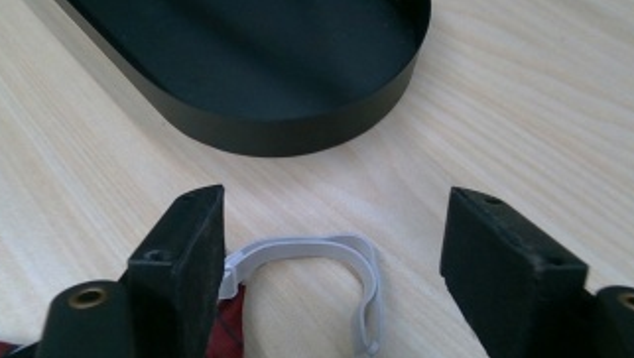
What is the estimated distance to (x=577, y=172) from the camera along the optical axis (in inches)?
8.03

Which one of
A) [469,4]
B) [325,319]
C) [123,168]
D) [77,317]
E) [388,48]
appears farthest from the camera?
[469,4]

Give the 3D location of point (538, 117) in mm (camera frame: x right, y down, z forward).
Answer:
(109, -31, 218)

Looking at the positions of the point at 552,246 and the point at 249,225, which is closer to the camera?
the point at 552,246

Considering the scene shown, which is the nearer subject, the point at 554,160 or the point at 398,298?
the point at 398,298

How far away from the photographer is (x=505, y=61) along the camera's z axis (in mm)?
236

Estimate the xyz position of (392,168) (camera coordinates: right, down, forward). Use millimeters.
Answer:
(35, -5, 201)

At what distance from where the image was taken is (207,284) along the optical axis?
8.5 cm

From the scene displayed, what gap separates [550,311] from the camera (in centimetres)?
7.2

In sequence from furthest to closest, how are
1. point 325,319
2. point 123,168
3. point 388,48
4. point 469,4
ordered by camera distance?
1. point 469,4
2. point 388,48
3. point 123,168
4. point 325,319

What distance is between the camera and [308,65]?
0.22 m

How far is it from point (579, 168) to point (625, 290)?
0.508 feet

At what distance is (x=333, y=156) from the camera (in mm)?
202

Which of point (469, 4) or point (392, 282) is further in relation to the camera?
point (469, 4)

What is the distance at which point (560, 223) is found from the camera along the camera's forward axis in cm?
19.1

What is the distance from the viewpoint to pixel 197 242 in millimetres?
77

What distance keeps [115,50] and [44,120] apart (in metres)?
0.05

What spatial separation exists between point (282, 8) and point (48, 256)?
17.4 cm

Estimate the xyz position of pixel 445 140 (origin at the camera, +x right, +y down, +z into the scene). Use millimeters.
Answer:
(61, -18, 209)

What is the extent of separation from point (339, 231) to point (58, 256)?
0.392 ft

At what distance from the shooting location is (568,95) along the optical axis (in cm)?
22.6

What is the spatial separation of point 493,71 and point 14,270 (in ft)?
0.81
